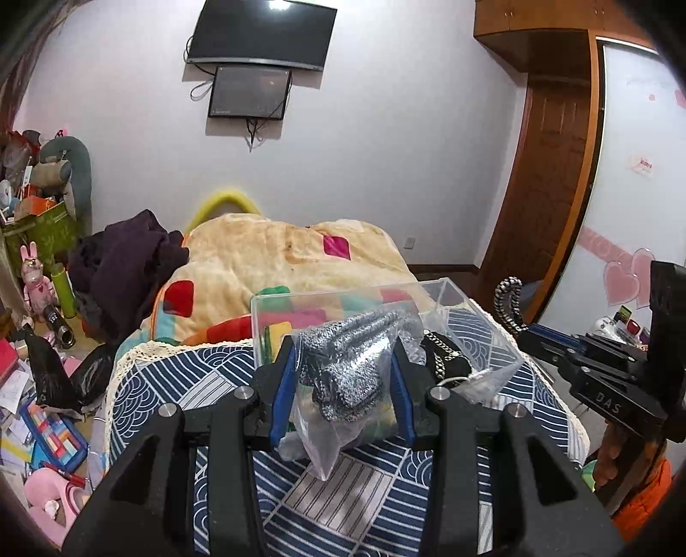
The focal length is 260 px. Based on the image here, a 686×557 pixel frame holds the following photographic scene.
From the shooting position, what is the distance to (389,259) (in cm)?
83.9

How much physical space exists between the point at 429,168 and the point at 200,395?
1.849 m

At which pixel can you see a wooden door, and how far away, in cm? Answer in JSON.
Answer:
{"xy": [553, 180], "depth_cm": 145.7}

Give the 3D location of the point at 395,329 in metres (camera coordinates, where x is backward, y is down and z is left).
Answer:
(-0.142, 0.029, -0.029)

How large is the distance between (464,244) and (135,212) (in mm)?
2502

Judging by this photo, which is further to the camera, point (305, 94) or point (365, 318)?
point (305, 94)

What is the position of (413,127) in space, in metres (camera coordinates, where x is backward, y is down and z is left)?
(-1.469, -0.966, -0.449)

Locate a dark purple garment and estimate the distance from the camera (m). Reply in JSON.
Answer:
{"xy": [128, 262], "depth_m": 0.451}

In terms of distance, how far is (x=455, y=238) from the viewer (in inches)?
82.96

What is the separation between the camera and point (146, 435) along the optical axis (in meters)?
0.049

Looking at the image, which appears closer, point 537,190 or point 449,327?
point 449,327

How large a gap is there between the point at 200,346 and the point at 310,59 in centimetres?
140.7

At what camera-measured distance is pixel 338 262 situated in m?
0.715

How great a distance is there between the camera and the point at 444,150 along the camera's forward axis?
162.9 centimetres

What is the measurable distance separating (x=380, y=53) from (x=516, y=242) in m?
1.777

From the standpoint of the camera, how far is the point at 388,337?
13.7cm

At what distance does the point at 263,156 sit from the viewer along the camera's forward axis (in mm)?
1276

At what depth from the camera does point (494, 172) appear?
188.9cm

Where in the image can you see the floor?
(98, 344)
